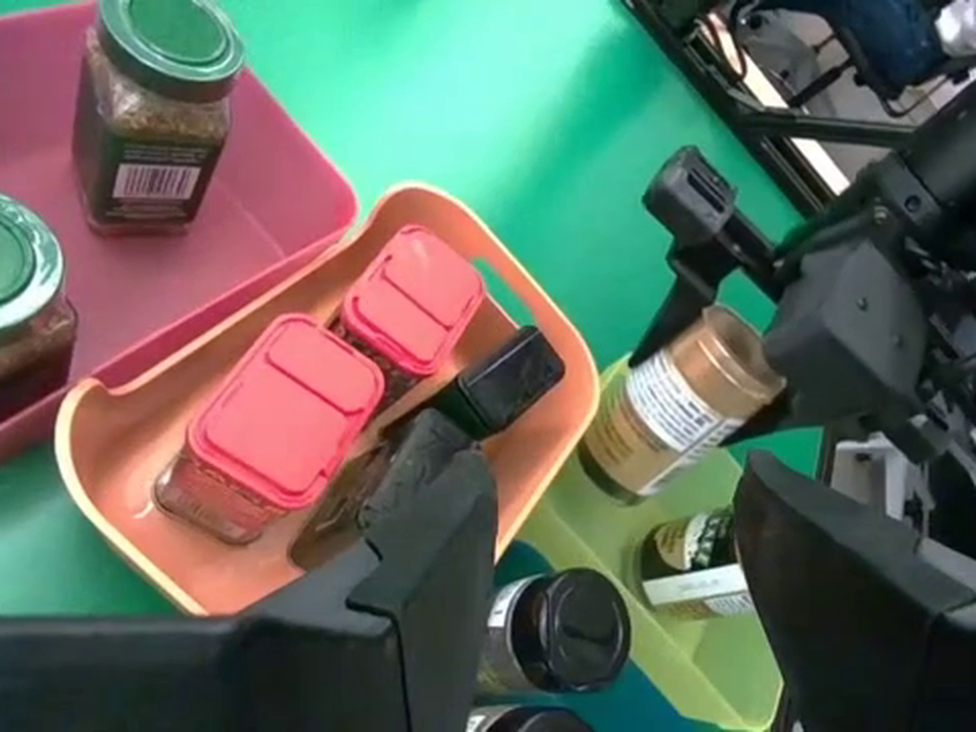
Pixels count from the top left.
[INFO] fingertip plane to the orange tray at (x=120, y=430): 12.5 cm
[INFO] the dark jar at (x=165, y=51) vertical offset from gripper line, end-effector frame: 8.2 cm up
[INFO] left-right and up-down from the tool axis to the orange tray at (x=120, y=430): 17.3 cm left, 4.9 cm down
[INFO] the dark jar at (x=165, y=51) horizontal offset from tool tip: 14.3 cm left
